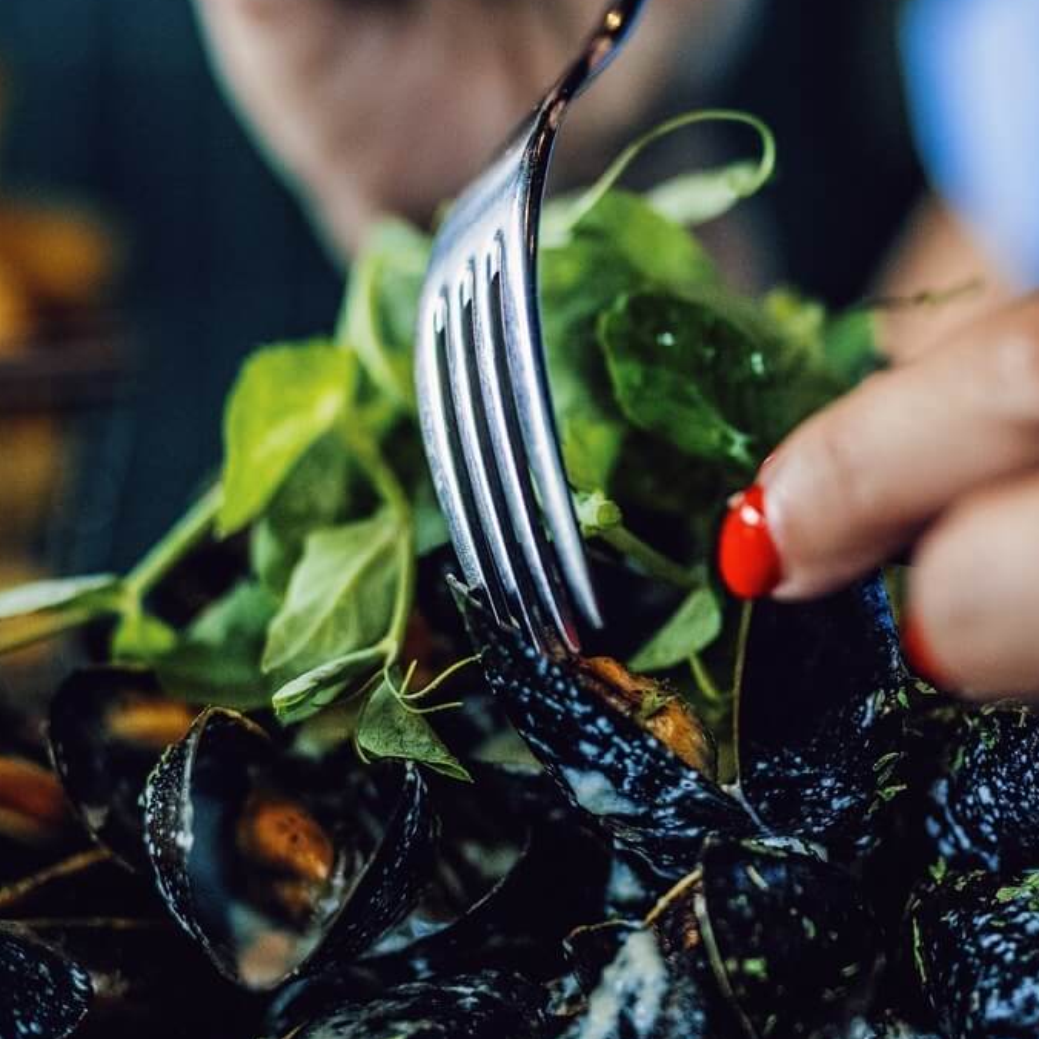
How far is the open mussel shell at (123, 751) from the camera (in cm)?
46.0
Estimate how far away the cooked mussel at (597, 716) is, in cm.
39.9
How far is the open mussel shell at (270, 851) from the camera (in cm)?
40.7
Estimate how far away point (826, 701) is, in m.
0.421
